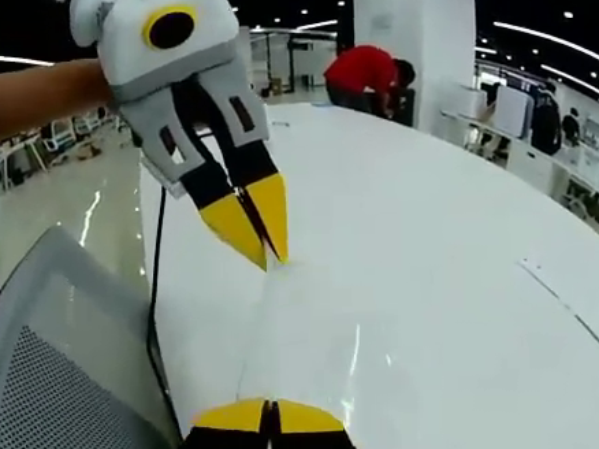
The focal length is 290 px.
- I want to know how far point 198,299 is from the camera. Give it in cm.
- It's about 33.9 cm away.
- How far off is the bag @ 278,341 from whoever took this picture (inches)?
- Roughly 11.5 in from the viewpoint.
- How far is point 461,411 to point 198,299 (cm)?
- ~33.5 cm
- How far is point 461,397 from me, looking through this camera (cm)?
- Roughly 22.7 cm.
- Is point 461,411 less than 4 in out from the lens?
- no
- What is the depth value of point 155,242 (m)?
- I'd estimate 0.438 m.
